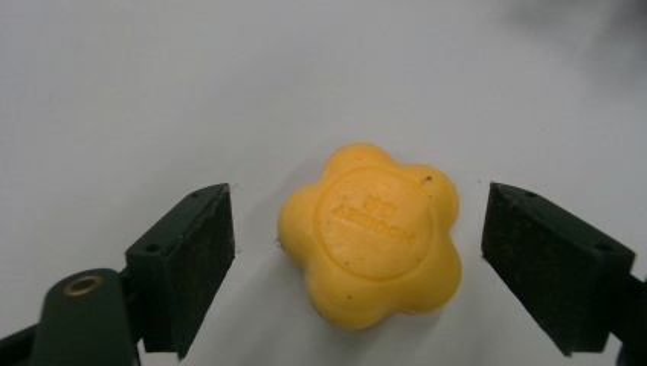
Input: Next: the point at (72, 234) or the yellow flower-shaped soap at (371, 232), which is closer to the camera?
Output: the yellow flower-shaped soap at (371, 232)
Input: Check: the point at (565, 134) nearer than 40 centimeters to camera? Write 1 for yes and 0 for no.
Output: 1
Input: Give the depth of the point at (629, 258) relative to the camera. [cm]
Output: 6.2 centimeters
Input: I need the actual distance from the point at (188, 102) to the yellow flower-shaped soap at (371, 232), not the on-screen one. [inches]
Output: 4.8 inches
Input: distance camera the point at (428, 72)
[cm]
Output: 17.7 centimeters
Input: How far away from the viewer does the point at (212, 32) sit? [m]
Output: 0.193 meters
